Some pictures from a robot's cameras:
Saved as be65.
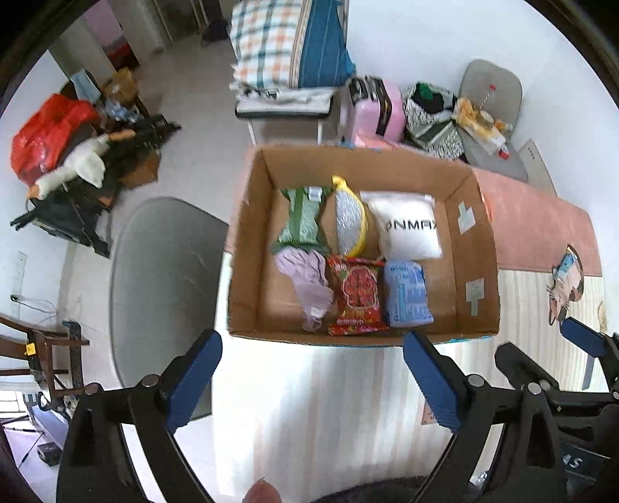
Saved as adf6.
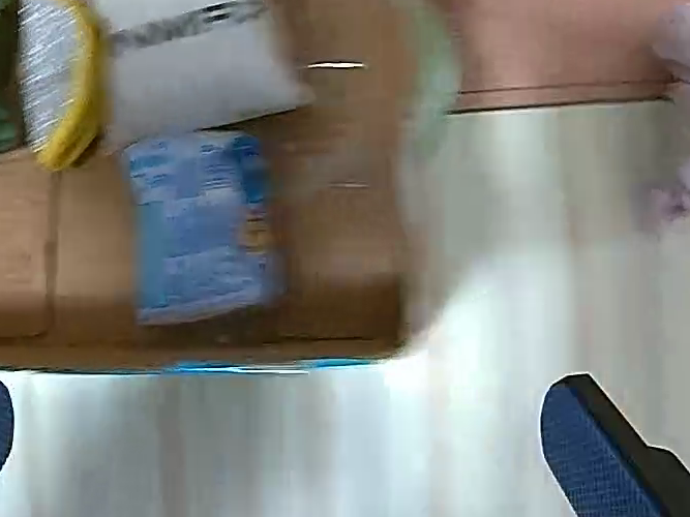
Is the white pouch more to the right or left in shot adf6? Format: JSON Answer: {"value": "left"}
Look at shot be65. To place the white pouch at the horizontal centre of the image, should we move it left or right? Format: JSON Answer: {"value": "left"}
